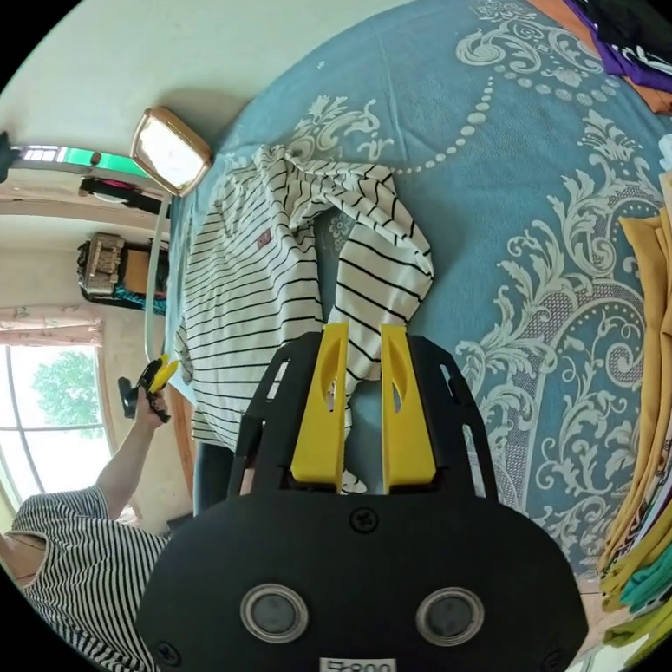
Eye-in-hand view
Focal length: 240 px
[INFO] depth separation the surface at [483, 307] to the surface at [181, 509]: 111.8 inches
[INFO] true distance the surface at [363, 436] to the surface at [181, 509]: 187.3 inches
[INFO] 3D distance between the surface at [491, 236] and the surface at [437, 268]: 2.6 inches
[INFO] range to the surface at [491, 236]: 7.7 inches
